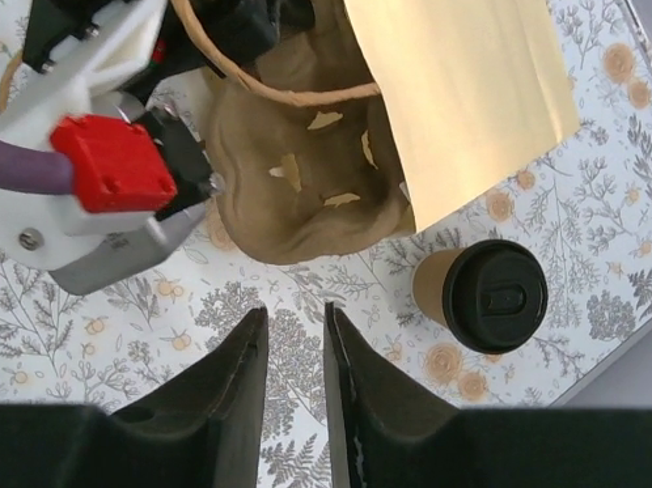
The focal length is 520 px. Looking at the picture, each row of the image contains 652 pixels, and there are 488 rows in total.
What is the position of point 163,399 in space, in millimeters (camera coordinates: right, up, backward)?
(-26, -25, -80)

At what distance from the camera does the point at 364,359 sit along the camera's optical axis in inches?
4.04

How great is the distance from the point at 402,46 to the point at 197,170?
138mm

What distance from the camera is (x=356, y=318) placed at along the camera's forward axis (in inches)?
18.40

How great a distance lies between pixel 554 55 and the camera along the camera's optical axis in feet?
1.104

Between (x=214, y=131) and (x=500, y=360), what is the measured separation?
38.2 cm

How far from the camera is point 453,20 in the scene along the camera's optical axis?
25.6 centimetres

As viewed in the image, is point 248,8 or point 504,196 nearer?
point 248,8

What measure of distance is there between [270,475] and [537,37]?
39.8cm

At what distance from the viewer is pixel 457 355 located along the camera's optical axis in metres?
0.500

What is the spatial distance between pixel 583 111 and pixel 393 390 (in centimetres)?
53.2

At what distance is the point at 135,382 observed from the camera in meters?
0.412

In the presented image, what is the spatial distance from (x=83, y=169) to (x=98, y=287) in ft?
0.145

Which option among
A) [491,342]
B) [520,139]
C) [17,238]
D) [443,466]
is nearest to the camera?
[443,466]

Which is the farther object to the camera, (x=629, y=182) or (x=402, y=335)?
(x=629, y=182)

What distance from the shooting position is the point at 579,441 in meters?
0.033

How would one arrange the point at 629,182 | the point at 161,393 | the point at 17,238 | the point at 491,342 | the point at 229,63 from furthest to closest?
the point at 629,182, the point at 491,342, the point at 229,63, the point at 17,238, the point at 161,393

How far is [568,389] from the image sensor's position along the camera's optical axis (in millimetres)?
541

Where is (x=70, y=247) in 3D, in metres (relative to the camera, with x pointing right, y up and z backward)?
(-0.060, -0.001, -0.118)

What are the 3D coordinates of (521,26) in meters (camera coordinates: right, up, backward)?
(0.115, 0.128, -0.309)

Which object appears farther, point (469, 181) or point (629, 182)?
point (629, 182)

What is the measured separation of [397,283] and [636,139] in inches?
12.09

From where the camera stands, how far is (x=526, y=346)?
1.714ft
